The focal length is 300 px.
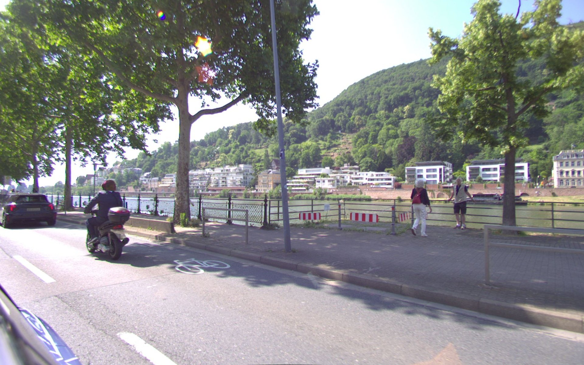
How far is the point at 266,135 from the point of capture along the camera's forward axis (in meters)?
15.8

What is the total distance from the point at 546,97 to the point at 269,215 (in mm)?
10151

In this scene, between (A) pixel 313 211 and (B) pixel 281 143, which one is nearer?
(B) pixel 281 143

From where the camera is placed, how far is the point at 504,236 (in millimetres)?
9595

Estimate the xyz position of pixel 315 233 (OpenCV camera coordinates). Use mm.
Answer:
(972, 1777, 10645)

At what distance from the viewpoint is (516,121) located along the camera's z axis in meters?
9.59

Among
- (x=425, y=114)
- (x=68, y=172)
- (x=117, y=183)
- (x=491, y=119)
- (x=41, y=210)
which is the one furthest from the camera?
(x=68, y=172)

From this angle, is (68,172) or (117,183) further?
(68,172)

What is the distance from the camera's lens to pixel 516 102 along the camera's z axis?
10.2 meters

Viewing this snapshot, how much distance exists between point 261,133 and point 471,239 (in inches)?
423

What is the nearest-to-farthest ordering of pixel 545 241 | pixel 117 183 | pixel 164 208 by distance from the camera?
pixel 117 183 → pixel 545 241 → pixel 164 208

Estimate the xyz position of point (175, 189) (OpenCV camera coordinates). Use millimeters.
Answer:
(-4617, 303, 12474)

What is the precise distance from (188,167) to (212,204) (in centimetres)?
269

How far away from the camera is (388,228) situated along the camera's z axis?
37.0ft

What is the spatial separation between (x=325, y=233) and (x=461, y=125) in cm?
636

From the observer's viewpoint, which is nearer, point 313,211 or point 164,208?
point 313,211

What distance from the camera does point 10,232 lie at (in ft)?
37.6

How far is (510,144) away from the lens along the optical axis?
365 inches

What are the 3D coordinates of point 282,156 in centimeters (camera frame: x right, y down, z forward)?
(-12, -56, 710)

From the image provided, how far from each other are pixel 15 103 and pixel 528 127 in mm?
26145

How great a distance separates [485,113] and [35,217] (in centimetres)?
1736

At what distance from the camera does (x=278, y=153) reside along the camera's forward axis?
23.2 ft

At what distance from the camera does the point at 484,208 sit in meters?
11.0
